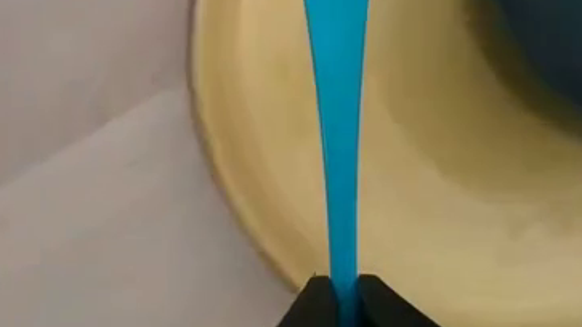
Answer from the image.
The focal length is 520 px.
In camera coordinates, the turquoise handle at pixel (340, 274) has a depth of ninety-seven millimetres.
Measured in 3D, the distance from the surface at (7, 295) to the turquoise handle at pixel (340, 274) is one hundred eighty-five millimetres.
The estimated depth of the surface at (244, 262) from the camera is two hundred twenty-two millimetres.
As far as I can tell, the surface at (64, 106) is two hundred thirty-two millimetres from the camera.
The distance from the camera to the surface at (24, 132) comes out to two hundred thirty millimetres.
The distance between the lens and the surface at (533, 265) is two hundred seven millimetres.
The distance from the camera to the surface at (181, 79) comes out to two hundred thirty-three millimetres.
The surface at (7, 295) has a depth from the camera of two hundred twenty millimetres.
